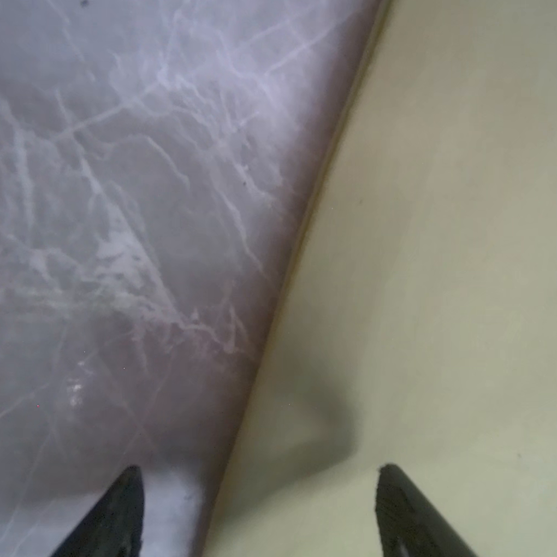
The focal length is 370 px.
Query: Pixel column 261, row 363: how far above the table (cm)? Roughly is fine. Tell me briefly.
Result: It's 0 cm up.
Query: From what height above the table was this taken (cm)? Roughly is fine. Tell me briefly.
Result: The camera is at 9 cm.
